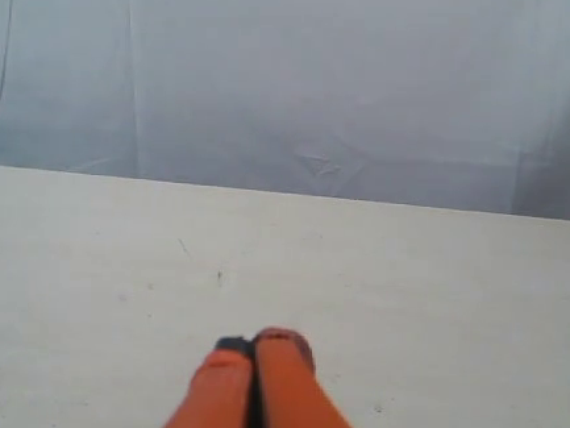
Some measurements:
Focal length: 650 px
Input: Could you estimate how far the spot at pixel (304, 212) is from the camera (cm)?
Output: It's roughly 70.9 cm from the lens.
